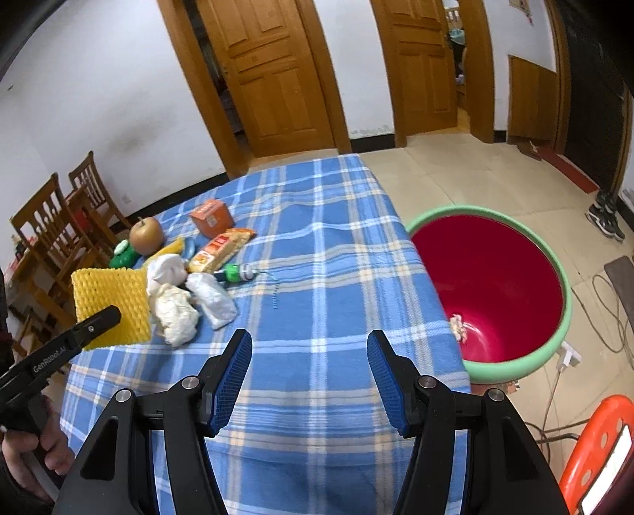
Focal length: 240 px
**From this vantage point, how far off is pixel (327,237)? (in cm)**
28.4 cm

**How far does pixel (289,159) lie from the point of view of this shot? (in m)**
1.893 m

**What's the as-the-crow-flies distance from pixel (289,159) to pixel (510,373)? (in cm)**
205.2 cm

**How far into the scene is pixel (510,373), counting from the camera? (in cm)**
14.3 cm

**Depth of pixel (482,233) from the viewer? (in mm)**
300 mm

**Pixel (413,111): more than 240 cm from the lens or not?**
no

